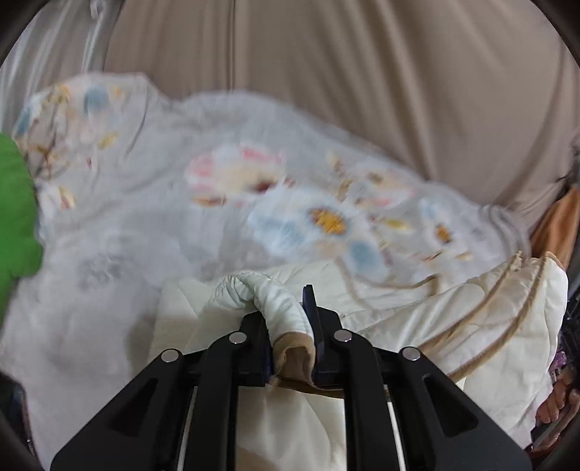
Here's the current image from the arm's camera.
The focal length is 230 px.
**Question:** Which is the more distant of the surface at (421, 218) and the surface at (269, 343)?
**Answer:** The surface at (421, 218)

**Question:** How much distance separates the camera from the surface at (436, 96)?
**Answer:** 37.2 cm

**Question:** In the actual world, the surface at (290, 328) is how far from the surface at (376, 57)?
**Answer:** 52.0 cm

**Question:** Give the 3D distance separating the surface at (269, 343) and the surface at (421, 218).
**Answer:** 46.4 cm

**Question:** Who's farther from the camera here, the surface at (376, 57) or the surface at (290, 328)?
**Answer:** The surface at (376, 57)

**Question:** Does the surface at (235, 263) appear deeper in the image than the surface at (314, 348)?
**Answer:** Yes

